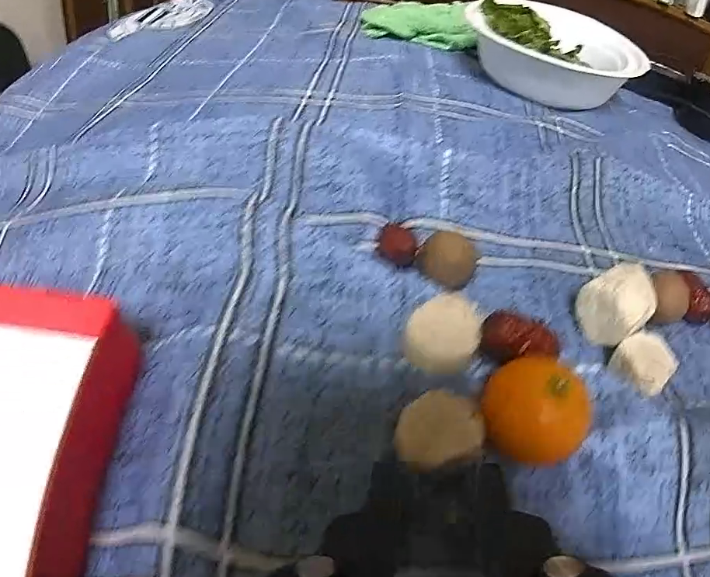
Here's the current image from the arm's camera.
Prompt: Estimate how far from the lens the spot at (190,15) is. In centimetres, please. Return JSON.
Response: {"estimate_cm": 43.3}

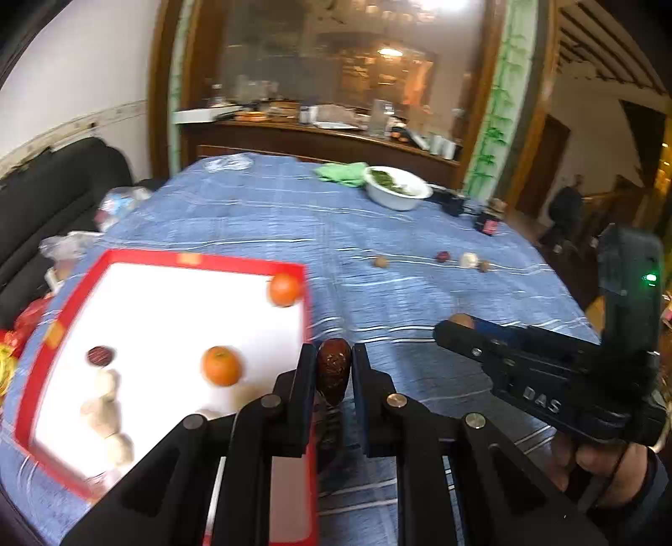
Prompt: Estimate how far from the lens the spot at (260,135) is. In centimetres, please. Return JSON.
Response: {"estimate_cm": 80.6}

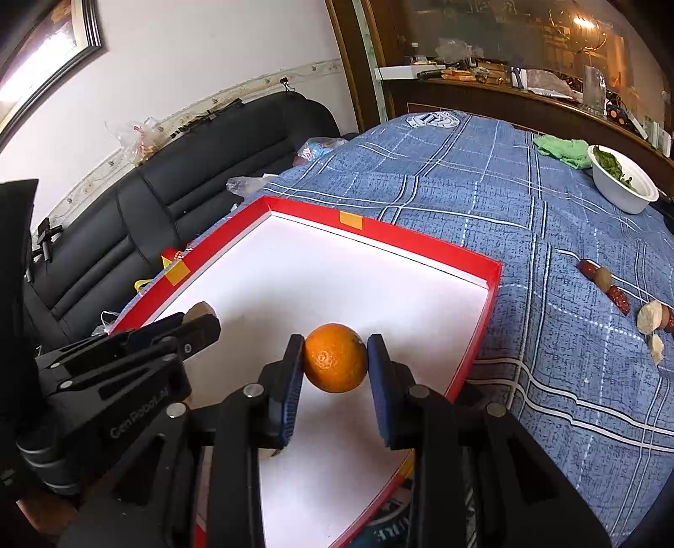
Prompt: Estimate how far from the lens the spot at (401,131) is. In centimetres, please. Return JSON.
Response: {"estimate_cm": 41.6}

